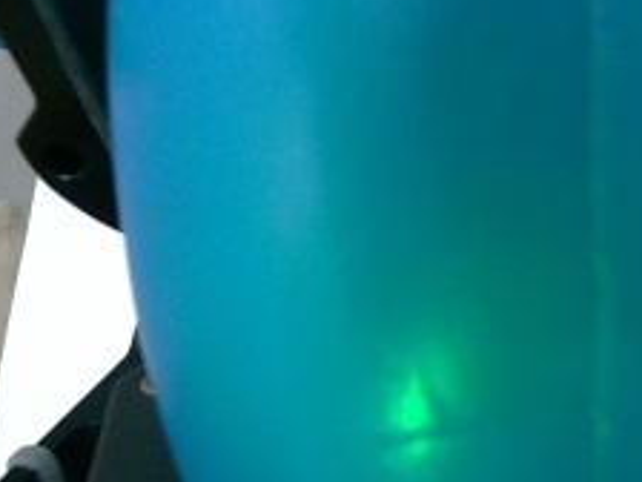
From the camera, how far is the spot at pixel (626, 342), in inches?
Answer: Maybe 1.7 inches.
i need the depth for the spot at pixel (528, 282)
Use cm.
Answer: Roughly 4.4 centimetres.
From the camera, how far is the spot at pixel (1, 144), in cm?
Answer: I'd say 118.5 centimetres.
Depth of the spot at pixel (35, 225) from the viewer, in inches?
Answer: The camera is 11.3 inches from the spot at pixel (35, 225).
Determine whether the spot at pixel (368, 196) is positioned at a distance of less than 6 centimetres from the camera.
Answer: yes
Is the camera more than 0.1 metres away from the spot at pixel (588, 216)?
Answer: no
